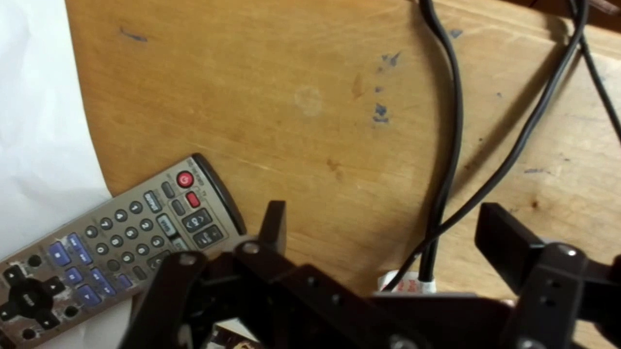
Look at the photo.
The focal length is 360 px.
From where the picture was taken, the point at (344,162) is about 185 millimetres away.
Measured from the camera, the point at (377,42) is 171 millimetres away.
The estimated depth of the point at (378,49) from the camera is 171 millimetres.
